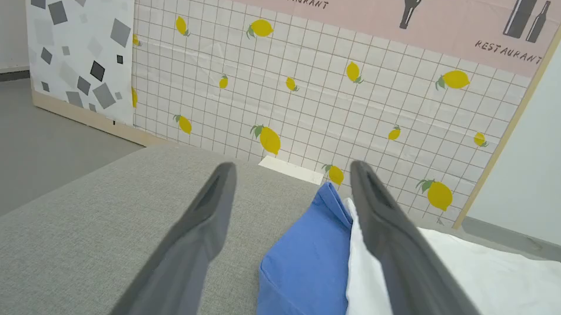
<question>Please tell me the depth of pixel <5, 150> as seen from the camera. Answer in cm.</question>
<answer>About 105.7 centimetres.</answer>
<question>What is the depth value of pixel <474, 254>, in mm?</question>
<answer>About 406 millimetres.</answer>
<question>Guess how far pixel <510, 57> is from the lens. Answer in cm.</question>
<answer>About 76.9 centimetres.</answer>
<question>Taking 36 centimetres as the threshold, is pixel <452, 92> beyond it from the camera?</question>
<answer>Yes.</answer>
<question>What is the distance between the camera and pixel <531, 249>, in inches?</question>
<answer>About 43.7 inches.</answer>
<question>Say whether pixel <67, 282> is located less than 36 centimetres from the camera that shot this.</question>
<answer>Yes.</answer>
